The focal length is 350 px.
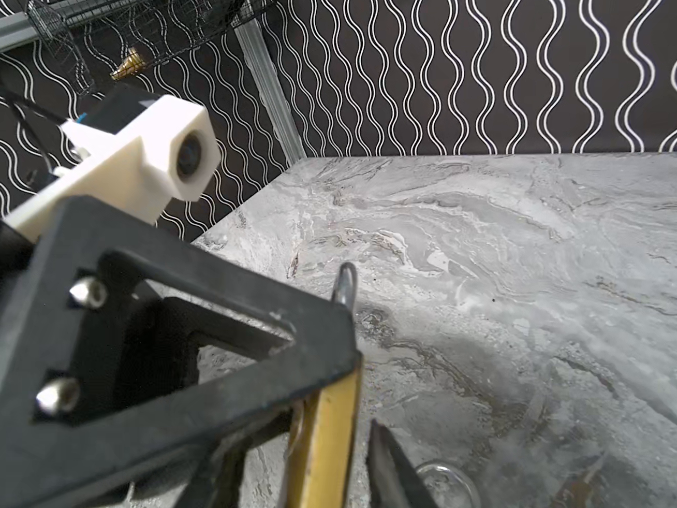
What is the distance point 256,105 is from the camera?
0.782 m

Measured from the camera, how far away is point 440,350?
300mm

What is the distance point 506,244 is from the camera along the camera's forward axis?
0.373 metres

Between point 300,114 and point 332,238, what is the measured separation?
42.6cm

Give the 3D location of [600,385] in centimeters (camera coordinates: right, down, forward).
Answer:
(16.7, 7.9, 24.5)

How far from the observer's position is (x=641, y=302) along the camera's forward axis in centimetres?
28.2

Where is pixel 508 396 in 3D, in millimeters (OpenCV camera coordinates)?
(116, 92, 256)

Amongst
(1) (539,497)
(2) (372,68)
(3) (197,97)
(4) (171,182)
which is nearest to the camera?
(4) (171,182)

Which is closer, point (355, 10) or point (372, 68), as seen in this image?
point (355, 10)

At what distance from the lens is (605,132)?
466mm

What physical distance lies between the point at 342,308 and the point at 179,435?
4.5 cm

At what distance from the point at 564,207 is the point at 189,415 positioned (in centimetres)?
42.0

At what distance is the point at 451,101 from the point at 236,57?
46.3 centimetres

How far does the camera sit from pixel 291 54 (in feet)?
2.346

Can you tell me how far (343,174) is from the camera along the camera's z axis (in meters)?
0.653

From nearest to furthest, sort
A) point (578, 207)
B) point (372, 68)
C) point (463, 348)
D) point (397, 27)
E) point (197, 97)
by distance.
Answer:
point (463, 348), point (578, 207), point (397, 27), point (372, 68), point (197, 97)

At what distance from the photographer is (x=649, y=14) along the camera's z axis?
38.9 centimetres

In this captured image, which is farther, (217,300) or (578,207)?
(578,207)

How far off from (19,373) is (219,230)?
0.618 metres

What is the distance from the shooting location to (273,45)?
73.0cm

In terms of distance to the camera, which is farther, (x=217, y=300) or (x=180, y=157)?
(x=180, y=157)

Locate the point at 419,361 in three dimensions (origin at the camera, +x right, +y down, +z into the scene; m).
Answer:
(0.065, 0.083, 0.299)

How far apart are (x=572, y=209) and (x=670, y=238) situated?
79 mm
